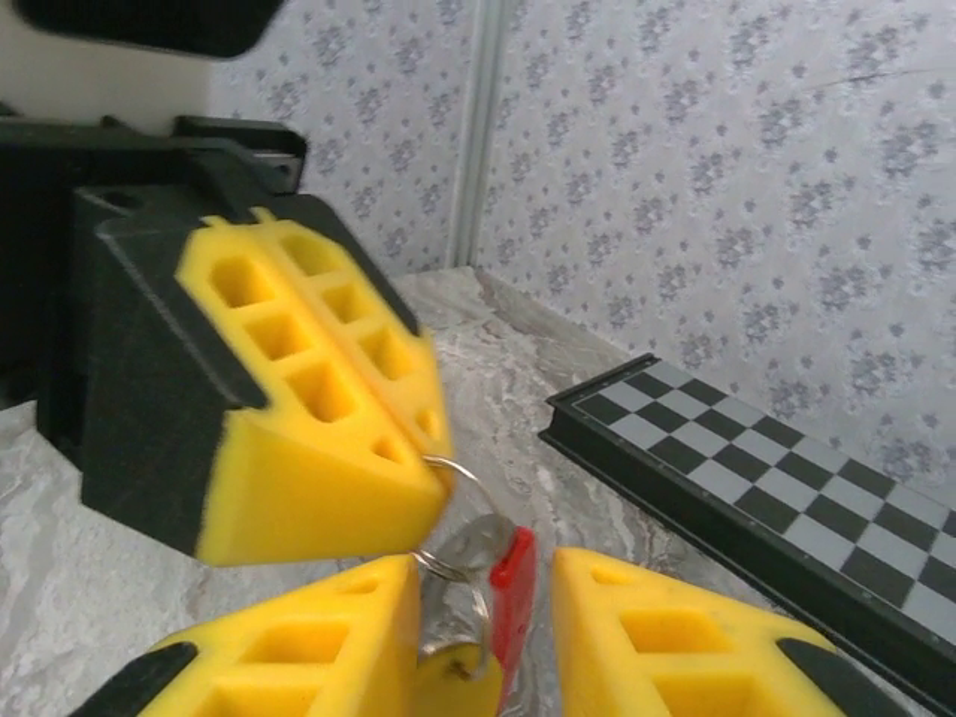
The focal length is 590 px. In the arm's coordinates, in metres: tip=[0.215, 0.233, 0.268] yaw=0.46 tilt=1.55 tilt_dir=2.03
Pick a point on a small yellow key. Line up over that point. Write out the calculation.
Small yellow key: pixel (445, 693)
Going straight down, the gripper lands at: (468, 672)
Error right in the picture ≈ -0.004 m
Error up in the picture ≈ -0.003 m
Picture right, in the arm's axes = (cos(yaw), sin(yaw)) = (cos(0.46), sin(0.46)) = (0.896, 0.444)
Picture up, in the arm's axes = (-sin(yaw), cos(yaw)) = (-0.444, 0.896)
Move = error right × picture right + error up × picture up = -0.004 × (0.896, 0.444) + (-0.003) × (-0.444, 0.896) = (-0.002, -0.004) m
Goal = tip + move = (0.215, 0.233) + (-0.002, -0.004) = (0.213, 0.229) m
Distance to move = √((-0.002)² + (-0.004)²) = 0.004 m
Lined up to begin with (within 0.02 m)? 0.004 < 0.02, so yes
